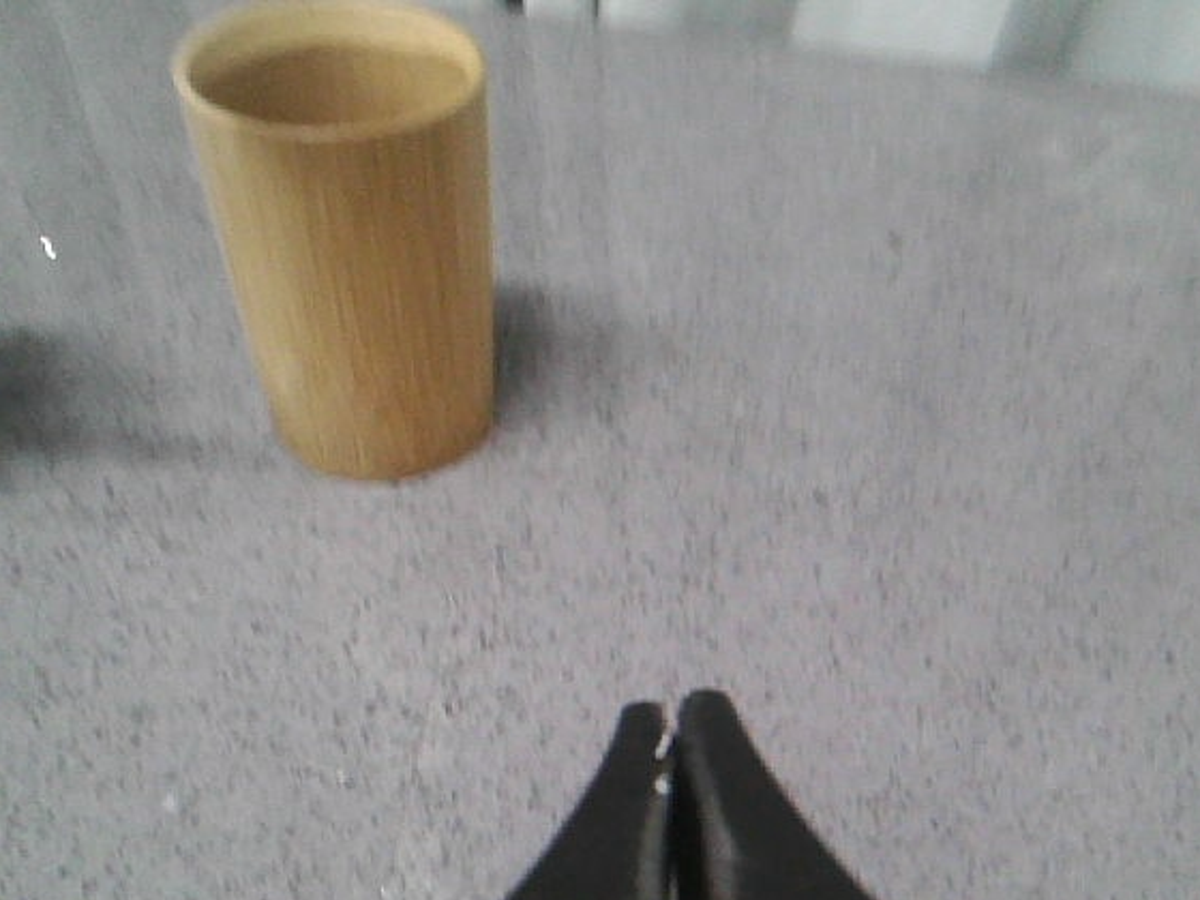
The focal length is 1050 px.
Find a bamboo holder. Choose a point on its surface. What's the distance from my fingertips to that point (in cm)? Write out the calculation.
Where the fingertips would meet: pixel (699, 779), depth ≈ 11.7 cm
Bamboo holder: pixel (348, 238), depth ≈ 28.9 cm
Ahead = object depth - fingertip depth = 28.9 - 11.7 = 17.2 cm
Right of the fingertips ≈ -9.1 cm
Down from the fingertips ≈ -10.0 cm
Distance = √(ahead² + right² + down²) = √(17.2² + (-9.1)² + (-10.0)²) = 21.9 cm
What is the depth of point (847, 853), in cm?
28.7
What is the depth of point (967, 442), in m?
0.408
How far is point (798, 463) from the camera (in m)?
0.390
